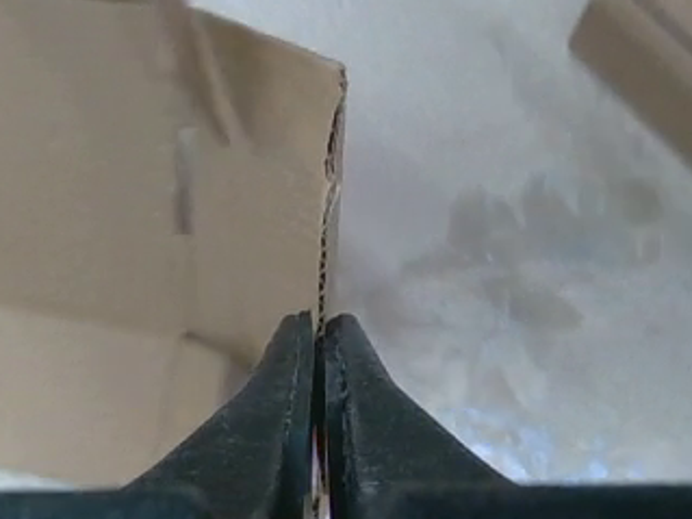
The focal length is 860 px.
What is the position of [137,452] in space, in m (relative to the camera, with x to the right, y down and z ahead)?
(-0.058, 0.054, 0.237)

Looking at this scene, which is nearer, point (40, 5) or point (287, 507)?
point (287, 507)

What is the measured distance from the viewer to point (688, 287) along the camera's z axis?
0.235 meters

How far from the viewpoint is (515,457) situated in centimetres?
24.4

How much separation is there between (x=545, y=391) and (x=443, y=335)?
3.3 centimetres

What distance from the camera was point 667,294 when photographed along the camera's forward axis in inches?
9.29

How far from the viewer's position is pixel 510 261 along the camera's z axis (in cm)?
24.2

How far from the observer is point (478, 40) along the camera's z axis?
0.790ft

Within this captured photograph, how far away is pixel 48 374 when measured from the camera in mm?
245

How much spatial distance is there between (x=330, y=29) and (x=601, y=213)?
0.093 meters

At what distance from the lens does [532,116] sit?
24.0 cm

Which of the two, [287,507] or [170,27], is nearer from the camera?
[287,507]

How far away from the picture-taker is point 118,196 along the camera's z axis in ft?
0.755

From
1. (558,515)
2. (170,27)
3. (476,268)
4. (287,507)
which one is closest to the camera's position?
(558,515)

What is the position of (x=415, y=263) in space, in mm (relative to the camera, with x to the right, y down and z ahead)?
(20, 1, 246)

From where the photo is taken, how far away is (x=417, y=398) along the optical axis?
0.813ft

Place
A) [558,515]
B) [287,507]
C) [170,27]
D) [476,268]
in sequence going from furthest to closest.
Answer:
[476,268]
[170,27]
[287,507]
[558,515]

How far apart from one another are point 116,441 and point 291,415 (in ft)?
0.515

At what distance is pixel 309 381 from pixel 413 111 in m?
0.147

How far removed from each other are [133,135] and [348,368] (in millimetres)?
133

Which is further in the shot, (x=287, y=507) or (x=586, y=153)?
(x=586, y=153)

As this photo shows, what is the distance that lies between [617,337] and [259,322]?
3.92 inches

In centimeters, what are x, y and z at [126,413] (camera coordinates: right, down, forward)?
(-6.2, 4.3, 23.9)
